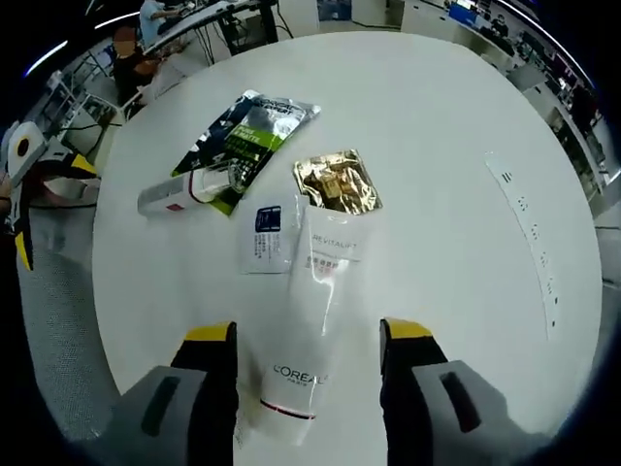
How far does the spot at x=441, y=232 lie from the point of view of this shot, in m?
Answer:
Approximately 0.156m.
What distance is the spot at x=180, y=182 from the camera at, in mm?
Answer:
That's 161mm.
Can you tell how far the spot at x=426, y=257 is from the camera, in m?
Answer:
Depth: 0.151m.
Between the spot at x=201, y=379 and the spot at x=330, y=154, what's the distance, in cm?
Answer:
About 19.6cm apart.
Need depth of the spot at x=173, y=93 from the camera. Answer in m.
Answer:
I'd say 0.288m.
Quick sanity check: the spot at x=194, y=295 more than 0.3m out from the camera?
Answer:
no
